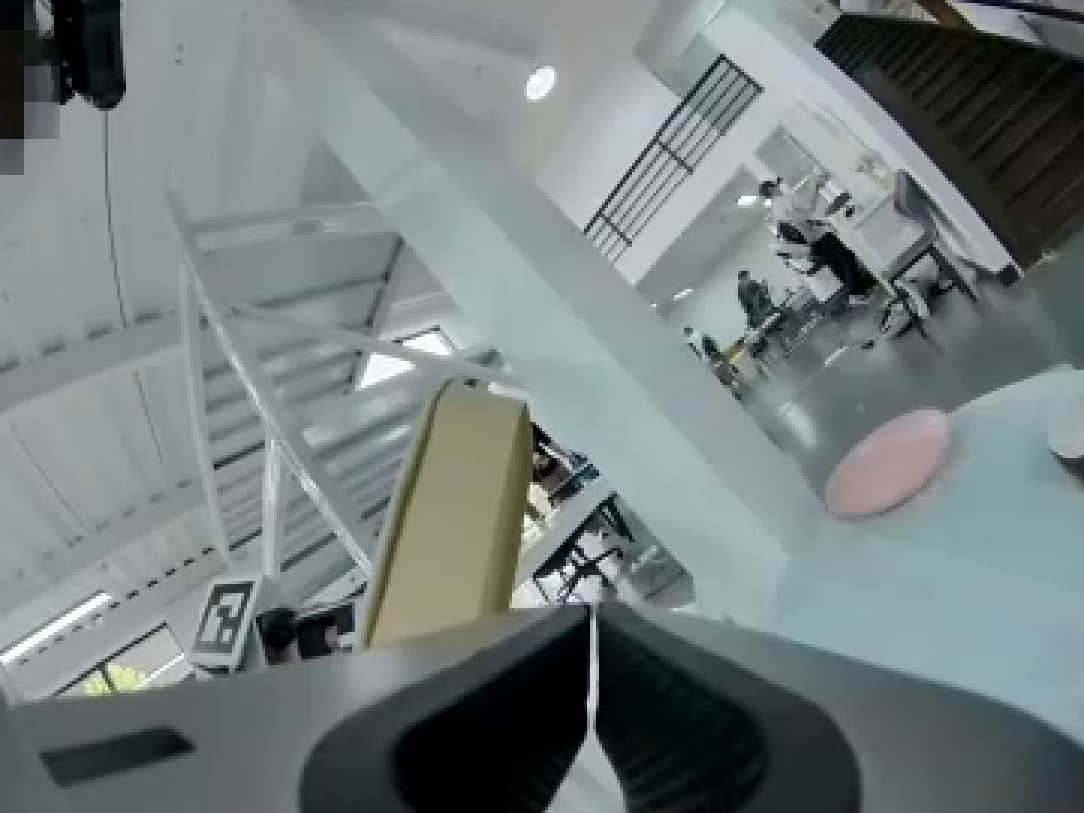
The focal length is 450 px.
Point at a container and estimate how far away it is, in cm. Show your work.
Position in the image: (453, 498)
Edges: (389, 508), (521, 538)
Apparent span = √((521 − 389)² + (538 − 508)²) = 135 px
True span ≈ 5.9 cm
Depth = focal length × true span / apparent span = 450 × 5.9 / 135 = 19.7 cm
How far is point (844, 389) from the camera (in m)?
2.789
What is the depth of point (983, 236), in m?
1.806
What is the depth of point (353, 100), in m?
0.933
